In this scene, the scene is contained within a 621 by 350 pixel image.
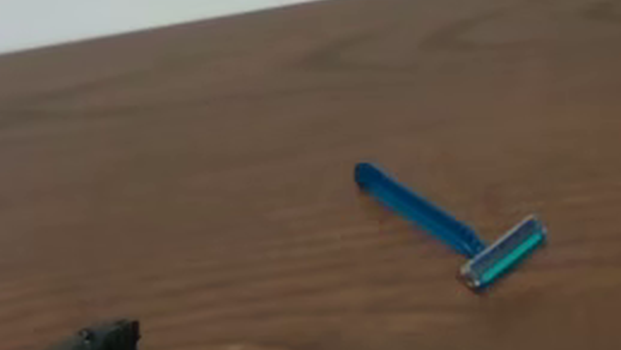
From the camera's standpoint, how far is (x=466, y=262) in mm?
350

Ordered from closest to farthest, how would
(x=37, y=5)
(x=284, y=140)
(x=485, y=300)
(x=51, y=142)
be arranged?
(x=485, y=300) < (x=284, y=140) < (x=51, y=142) < (x=37, y=5)

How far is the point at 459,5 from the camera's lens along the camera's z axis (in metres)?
0.55

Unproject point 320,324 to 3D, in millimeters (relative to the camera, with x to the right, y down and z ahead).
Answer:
(6, 62, 345)

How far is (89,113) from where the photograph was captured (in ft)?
1.78

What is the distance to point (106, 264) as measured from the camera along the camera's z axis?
1.355 ft

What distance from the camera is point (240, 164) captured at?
45.7 cm

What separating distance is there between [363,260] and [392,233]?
20 millimetres

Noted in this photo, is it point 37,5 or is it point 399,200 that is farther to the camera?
point 37,5

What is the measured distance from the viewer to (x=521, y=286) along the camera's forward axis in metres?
0.33

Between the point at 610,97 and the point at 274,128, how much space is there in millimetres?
198

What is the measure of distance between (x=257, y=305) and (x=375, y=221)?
6.7 cm

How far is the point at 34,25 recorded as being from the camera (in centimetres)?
63.4

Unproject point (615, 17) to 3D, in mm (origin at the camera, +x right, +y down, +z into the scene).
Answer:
(204, -105, 493)

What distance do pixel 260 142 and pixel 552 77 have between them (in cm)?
17.7

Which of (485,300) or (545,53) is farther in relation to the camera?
(545,53)

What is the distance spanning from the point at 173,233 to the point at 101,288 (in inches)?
1.61

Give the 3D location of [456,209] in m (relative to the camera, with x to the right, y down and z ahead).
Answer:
(0.071, 0.017, 0.379)

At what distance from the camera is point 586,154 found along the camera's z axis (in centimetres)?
38.8

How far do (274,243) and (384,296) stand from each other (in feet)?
0.23

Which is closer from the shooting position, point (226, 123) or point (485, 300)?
point (485, 300)

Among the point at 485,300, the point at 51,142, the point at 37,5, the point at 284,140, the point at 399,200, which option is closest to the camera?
the point at 485,300

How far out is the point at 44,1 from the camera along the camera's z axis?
0.62 m
